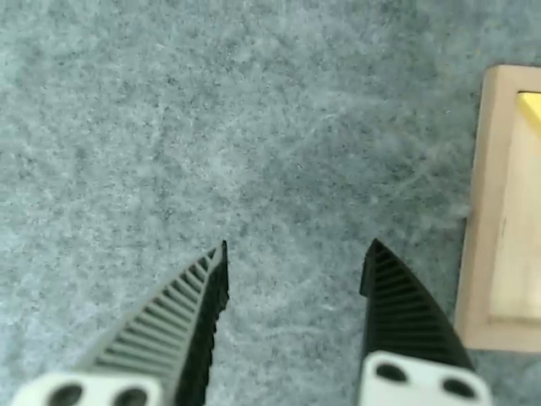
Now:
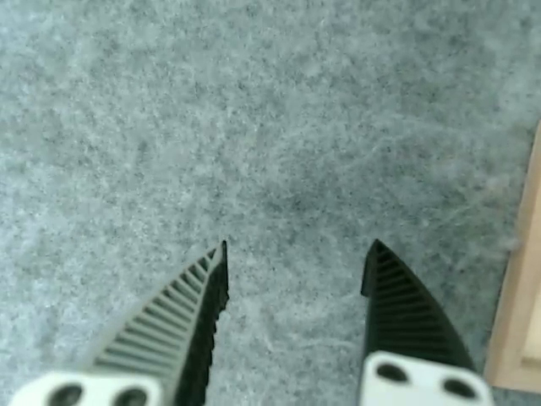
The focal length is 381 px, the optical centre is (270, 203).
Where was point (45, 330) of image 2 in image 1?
[11, 347]
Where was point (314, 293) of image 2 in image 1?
[273, 282]
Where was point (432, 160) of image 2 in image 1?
[375, 135]
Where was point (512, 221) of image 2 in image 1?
[463, 187]
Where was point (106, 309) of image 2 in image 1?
[69, 320]
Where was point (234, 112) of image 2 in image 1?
[167, 108]
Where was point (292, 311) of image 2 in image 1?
[252, 302]
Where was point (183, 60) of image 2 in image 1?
[110, 60]
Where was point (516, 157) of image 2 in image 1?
[462, 122]
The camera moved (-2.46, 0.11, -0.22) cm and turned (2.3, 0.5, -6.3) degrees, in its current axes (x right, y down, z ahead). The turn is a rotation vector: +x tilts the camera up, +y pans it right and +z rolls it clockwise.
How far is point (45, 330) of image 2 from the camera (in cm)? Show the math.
Same point in image 1: (11, 347)
Lens distortion: small
Without the rotation = (11, 347) rotated by (-2.3, -0.5, 6.3) degrees = (-13, 335)
Parallax in x = -13 − 45 = -58 px
Pixels from centre = -13 − 270 = -283 px
Depth = (focal length × move right − pixels from centre × move ahead) ÷ parallax = (381 × (-2.46) − (-283) × (-0.22)) ÷ (-58) = (-937.26 − 62.26) ÷ (-58) = -999.52 ÷ (-58) = 17.2 cm
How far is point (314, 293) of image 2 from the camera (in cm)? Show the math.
Same point in image 1: (273, 282)
Lens distortion: small
Without the rotation = (273, 282) rotated by (-2.3, -0.5, 6.3) degrees = (260, 298)
Parallax in x = 260 − 314 = -54 px
Pixels from centre = 260 − 270 = -10 px
Depth = (focal length × move right − pixels from centre × move ahead) ÷ parallax = (381 × (-2.46) − (-10) × (-0.22)) ÷ (-54) = (-937.26 − 2.2) ÷ (-54) = -939.46 ÷ (-54) = 17.4 cm
